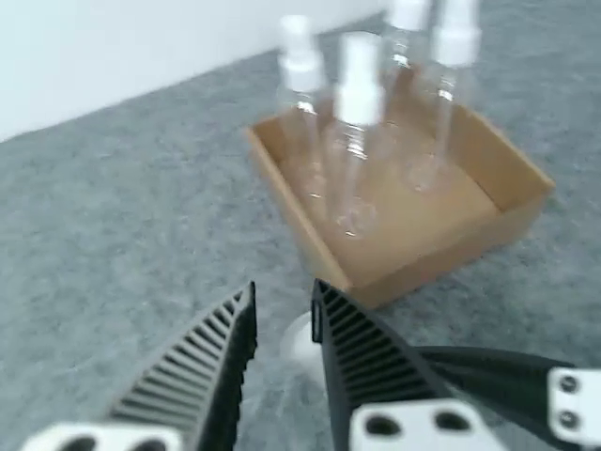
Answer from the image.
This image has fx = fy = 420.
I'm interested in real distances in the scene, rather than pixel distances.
Straight-line distance, the spot at (195, 203) to the spot at (241, 235): 0.06 m.
The estimated depth of the spot at (54, 28) from the camera is 0.43 m.
Between the spot at (241, 235) and the spot at (217, 312), the nearer to the camera turns out to be the spot at (217, 312).
The image puts the spot at (517, 45) at a depth of 0.46 m.
